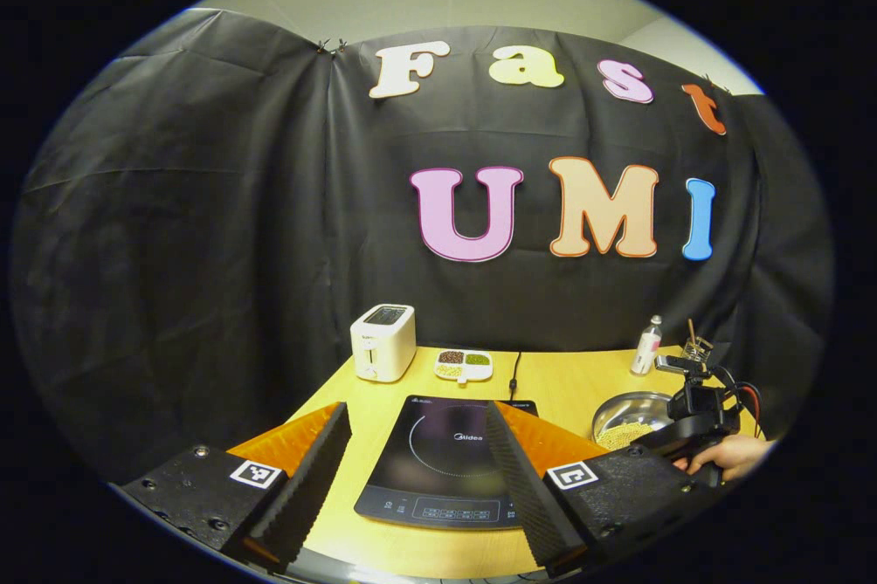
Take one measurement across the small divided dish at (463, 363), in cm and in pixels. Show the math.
Actual size ≈ 16.0 cm
Edge pixels: (434, 366), (493, 366)
Size in pixels = 493 − 434 = 59 px
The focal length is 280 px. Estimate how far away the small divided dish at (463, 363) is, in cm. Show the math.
Depth = focal length × actual size ÷ size in pixels = 280 × 16.0 ÷ 59 = 75.9 cm
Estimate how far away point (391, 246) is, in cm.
83.0
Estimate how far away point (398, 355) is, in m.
0.65
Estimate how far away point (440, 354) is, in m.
0.79
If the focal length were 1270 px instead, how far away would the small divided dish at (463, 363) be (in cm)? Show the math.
Depth = focal length × actual size ÷ size in pixels = 1270 × 16.0 ÷ 59 = 344.4 cm
